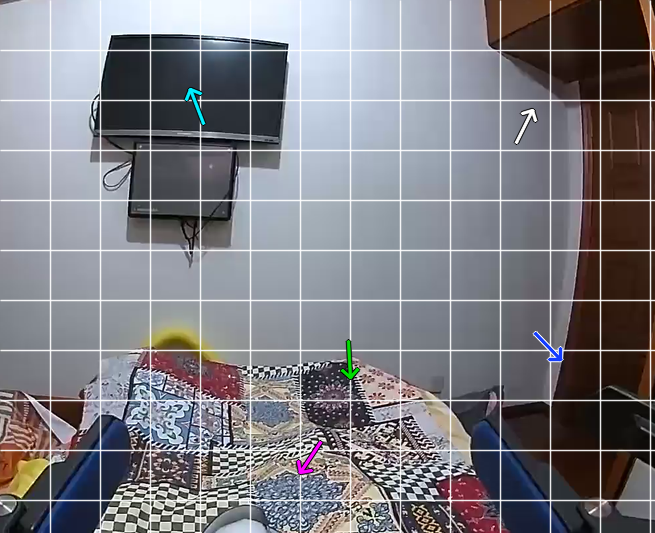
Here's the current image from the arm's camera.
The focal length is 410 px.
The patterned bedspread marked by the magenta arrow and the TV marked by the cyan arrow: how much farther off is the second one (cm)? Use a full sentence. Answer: How much farther the TV marked by the cyan arrow is than the patterned bedspread marked by the magenta arrow from the camera: 84 centimeters.
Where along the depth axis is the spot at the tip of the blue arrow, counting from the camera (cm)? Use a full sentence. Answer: Relative to the camera, the spot at the tip of the blue arrow sits at a depth of 209 centimeters.
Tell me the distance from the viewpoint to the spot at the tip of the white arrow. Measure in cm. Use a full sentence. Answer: The estimated depth of the spot at the tip of the white arrow from the camera is 195 centimeters.
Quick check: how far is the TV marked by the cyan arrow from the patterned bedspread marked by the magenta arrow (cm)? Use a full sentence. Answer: The TV marked by the cyan arrow and the patterned bedspread marked by the magenta arrow sit about 139 centimeters from each other.
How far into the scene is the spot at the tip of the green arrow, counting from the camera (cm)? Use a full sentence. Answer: Along the camera's viewing axis, the spot at the tip of the green arrow is 99 centimeters out.
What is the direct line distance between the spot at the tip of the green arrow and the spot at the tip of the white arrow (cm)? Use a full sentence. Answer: The distance from the spot at the tip of the green arrow to the spot at the tip of the white arrow is 186 centimeters.
